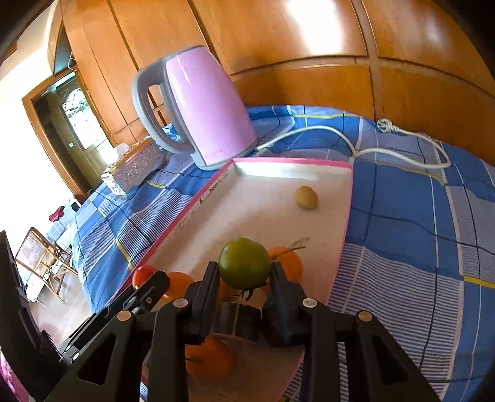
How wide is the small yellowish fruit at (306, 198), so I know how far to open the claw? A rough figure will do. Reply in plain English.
In reality, the small yellowish fruit at (306, 198) is 3 cm wide.
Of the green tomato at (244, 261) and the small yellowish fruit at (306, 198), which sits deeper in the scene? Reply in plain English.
Checking the green tomato at (244, 261) against the small yellowish fruit at (306, 198), the farther from the camera turns out to be the small yellowish fruit.
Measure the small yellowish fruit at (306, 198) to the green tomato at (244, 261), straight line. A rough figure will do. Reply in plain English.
The Euclidean distance from the small yellowish fruit at (306, 198) to the green tomato at (244, 261) measures 13 cm.
